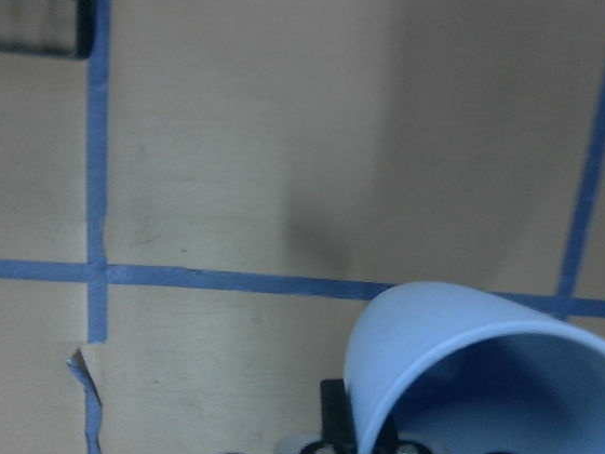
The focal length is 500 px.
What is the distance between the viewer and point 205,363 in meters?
0.268

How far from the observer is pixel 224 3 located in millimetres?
231

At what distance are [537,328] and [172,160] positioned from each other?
0.580 ft

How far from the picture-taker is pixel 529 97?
242 millimetres

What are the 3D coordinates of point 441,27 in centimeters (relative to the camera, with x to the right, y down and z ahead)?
(6.5, -9.3, 23.5)

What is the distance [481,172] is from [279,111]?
4.11 inches

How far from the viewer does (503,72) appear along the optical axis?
239mm

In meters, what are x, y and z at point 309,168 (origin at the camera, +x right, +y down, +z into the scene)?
(0.003, -0.029, 0.248)

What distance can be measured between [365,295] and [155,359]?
4.60 inches

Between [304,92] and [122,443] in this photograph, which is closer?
[304,92]

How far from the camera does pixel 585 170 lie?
24.9 centimetres

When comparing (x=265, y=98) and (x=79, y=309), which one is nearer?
(x=265, y=98)

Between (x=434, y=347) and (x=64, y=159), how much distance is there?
0.197 m

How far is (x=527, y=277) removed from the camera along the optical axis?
10.25 inches

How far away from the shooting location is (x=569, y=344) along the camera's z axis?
17.3cm

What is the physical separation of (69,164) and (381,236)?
0.158 meters

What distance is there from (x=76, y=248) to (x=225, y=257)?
7.5cm

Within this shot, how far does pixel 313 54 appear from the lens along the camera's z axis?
23.7 cm

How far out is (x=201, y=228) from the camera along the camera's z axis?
0.253m

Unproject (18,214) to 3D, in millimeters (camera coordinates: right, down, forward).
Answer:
(-140, -6, 250)

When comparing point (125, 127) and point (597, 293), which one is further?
point (597, 293)
